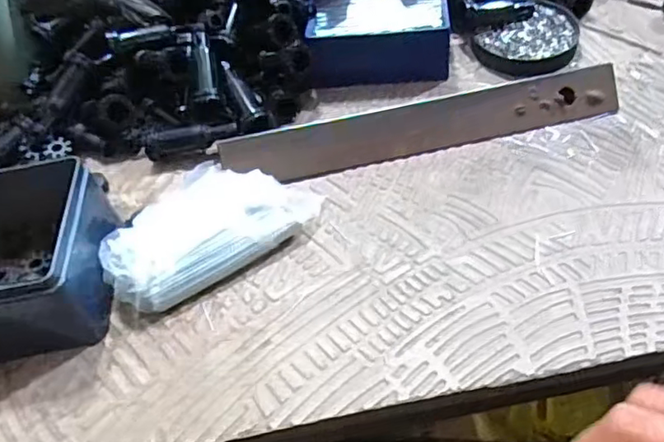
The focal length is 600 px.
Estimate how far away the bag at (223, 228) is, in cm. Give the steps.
Edge pixels: (117, 299), (301, 187)
Physical span: about 13.3 cm
Apparent span = sqrt((301 - 117)^2 + (299 - 187)^2) = 215 px
Depth = focal length * physical span / apparent span = 600 * 13.3 / 215 = 37.1 cm
